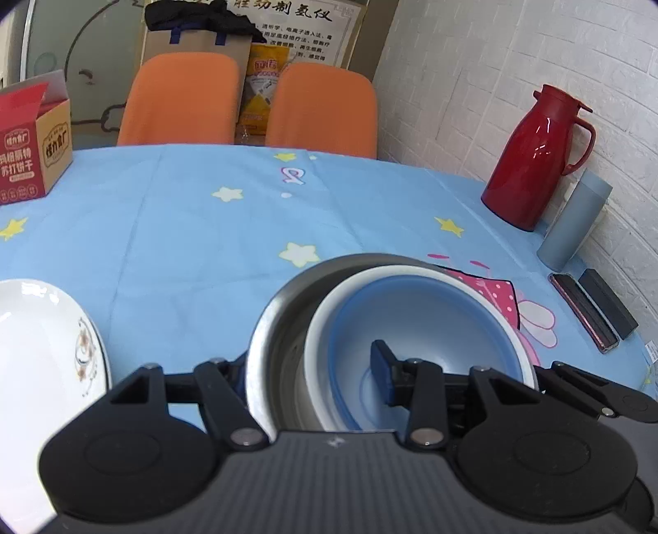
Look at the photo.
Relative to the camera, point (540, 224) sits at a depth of 55.6cm.
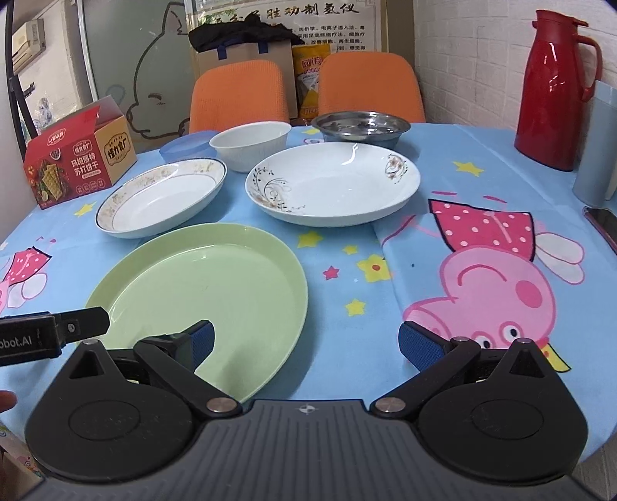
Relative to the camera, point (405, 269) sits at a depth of 20.4cm.
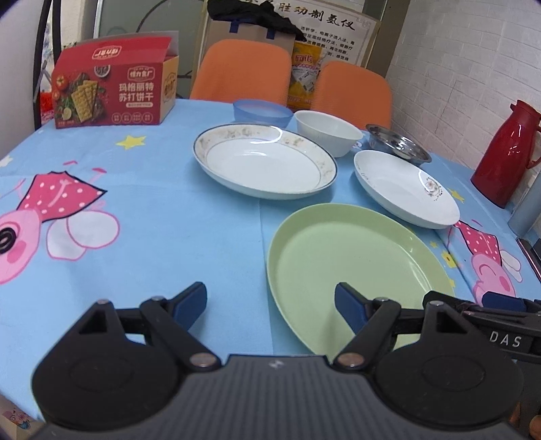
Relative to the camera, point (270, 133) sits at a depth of 35.2cm.
